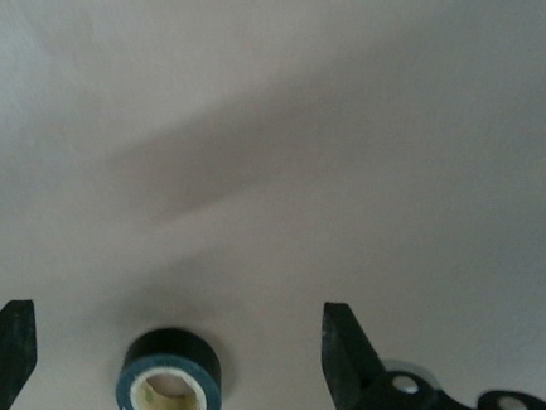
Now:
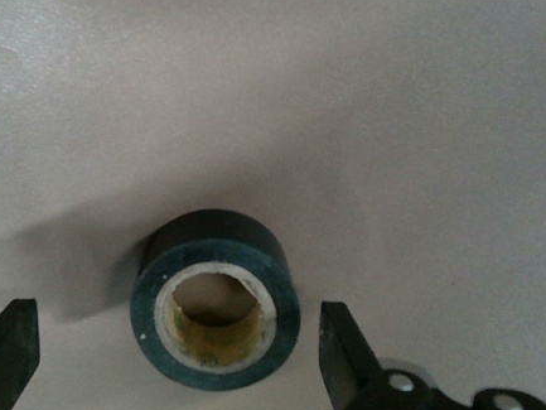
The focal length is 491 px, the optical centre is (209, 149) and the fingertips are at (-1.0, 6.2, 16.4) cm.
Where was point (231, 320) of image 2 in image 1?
[184, 396]
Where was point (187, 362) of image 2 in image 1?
out of view
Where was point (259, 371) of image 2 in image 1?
out of view
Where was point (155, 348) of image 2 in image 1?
out of view
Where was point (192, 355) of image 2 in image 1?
out of view
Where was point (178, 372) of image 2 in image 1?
out of view
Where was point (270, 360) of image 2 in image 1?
out of view
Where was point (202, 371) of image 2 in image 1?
out of view
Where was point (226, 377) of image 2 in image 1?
out of view
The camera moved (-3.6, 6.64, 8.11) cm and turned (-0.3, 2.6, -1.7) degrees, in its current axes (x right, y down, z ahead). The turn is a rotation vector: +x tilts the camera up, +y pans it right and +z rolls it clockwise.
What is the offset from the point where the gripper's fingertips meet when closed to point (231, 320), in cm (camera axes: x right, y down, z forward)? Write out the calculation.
Same point in image 1: (184, 396)
Lens distortion: small
With the camera's turn undone = (184, 396) rotated by (0.3, -2.6, 1.7) degrees = (154, 393)
Parallax in x = 154 - 231 = -77 px
Pixels from centre = 154 - 209 = -55 px
Depth = (focal length × move right - pixels from centre × move ahead) / parallax = (491 × (-3.6) - (-55) × 8.11) / (-77) = (-1767.6 - (-446.05)) / (-77) = -1321.55 / (-77) = 17.2 cm
Right of the camera = (x - centre x) × depth / focal length = (231 - 209) × 17.2 / 491 = 0.8 cm
Down from the camera = (y - centre y) × depth / focal length = (320 - 149) × 17.2 / 491 = 6.0 cm
Offset = (right, down, depth) - fingertips = (0.8, 6.0, 17.2) - (-1.0, 6.2, 16.4) = (1.8, -0.2, 0.8) cm
Between the fingers? maybe
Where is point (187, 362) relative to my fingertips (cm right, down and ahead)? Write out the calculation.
Same point in image 1: out of view, so can't triangulate
Depth ≈ 14.7 cm
Right of the camera = (x - centre x) × depth / focal length = (187 - 209) × 14.7 / 491 = -0.7 cm
Down from the camera = (y - centre y) × depth / focal length = (362 - 149) × 14.7 / 491 = 6.4 cm
Offset = (right, down, depth) - fingertips = (-0.7, 6.4, 14.7) - (-1.0, 6.2, 16.4) = (0.3, 0.2, -1.7) cm
Between the fingers? yes
